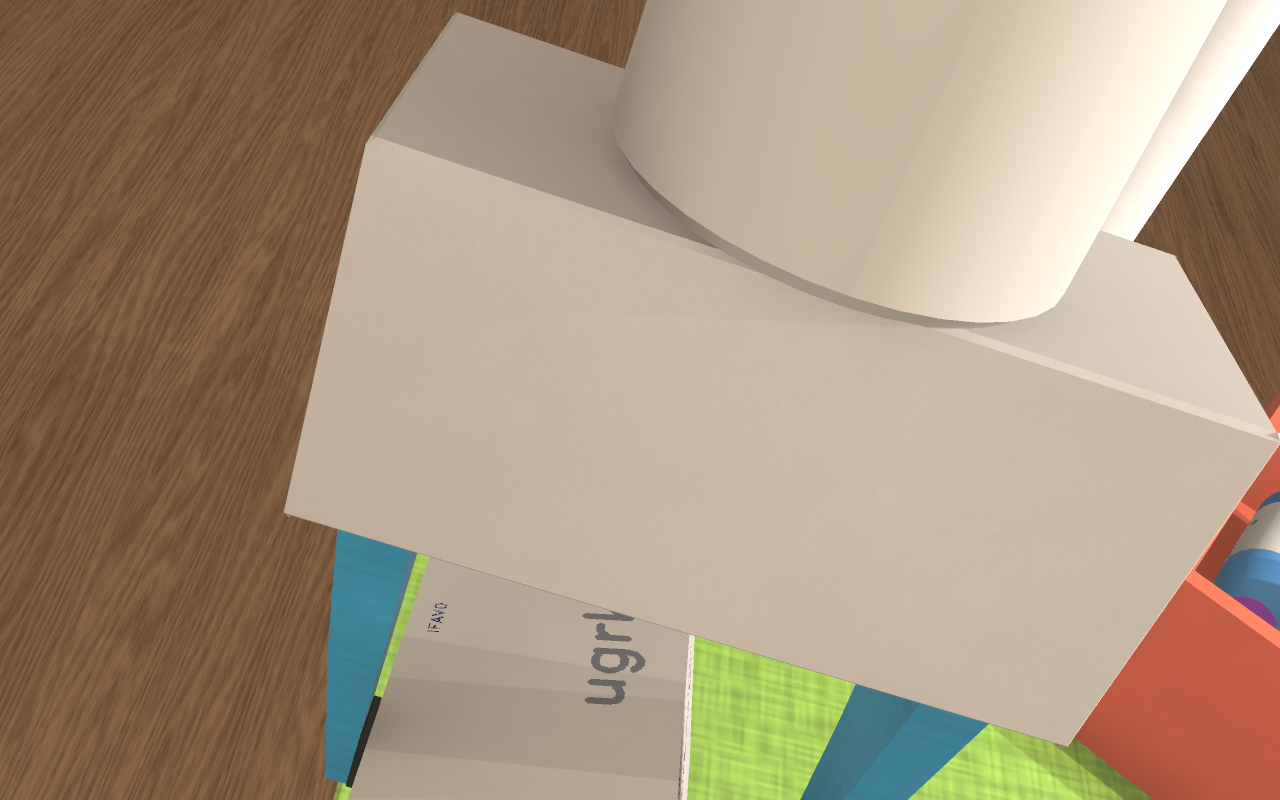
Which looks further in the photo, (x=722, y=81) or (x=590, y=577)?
(x=590, y=577)

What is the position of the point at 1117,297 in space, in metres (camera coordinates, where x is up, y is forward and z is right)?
(0.015, 0.203, 0.071)

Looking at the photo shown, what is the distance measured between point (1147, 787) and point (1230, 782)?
43 millimetres

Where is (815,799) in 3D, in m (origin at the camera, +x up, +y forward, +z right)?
(-0.077, 0.264, 0.034)

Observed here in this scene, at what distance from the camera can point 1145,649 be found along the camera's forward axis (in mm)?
634

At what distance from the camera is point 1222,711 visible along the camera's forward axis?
24.51 inches

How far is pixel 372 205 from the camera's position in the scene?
17.3cm

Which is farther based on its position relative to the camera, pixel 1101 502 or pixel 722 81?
pixel 1101 502

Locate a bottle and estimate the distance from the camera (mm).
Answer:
[1256,564], 741 mm

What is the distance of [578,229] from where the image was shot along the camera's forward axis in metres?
0.17

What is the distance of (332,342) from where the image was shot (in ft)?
0.60

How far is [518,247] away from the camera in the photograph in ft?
0.57

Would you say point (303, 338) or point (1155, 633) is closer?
point (1155, 633)

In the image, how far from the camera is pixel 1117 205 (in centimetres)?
52.2

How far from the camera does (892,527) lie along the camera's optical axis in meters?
0.19

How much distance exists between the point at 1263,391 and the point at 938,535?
269.0 centimetres

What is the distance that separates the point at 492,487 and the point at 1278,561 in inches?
26.02

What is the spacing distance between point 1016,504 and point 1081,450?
0.039ft
